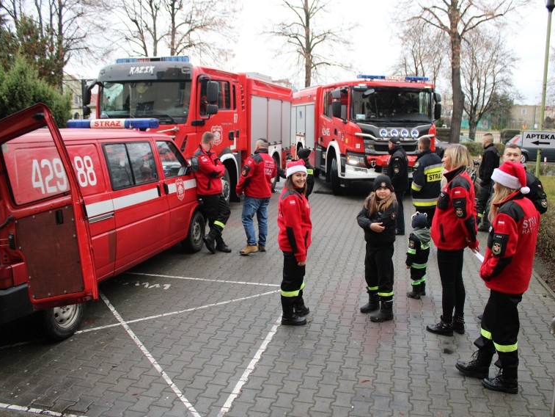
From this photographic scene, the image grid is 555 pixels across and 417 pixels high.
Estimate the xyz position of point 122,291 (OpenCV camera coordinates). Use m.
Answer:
(-1.97, 1.06, 6.43)

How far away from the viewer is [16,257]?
13.7 ft

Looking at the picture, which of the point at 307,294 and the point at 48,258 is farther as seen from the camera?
the point at 307,294

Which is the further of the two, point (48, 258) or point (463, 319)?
point (463, 319)

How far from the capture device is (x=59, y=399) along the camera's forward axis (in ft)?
12.9

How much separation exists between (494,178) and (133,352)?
3.58 meters

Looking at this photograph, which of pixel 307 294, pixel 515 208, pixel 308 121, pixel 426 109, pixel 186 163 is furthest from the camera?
pixel 308 121

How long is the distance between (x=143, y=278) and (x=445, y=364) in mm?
4219

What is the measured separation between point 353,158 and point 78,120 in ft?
22.6

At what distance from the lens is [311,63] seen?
105 feet

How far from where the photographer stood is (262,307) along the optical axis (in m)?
5.92

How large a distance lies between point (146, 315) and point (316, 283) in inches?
91.6

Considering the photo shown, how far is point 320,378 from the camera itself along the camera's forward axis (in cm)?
425

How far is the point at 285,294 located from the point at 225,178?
6662 mm

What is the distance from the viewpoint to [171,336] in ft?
16.8

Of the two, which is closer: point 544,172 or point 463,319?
point 463,319

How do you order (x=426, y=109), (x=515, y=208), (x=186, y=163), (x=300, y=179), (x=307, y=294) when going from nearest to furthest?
(x=515, y=208) → (x=300, y=179) → (x=307, y=294) → (x=186, y=163) → (x=426, y=109)

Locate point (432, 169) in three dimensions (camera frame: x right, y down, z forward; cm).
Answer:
(216, -54, 696)

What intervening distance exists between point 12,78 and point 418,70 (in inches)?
1802

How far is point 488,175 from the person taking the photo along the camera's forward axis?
9.76m

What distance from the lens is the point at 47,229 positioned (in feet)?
13.6

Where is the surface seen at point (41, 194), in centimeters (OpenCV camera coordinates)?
(-200, -12, 429)

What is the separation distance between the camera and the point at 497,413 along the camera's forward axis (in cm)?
373
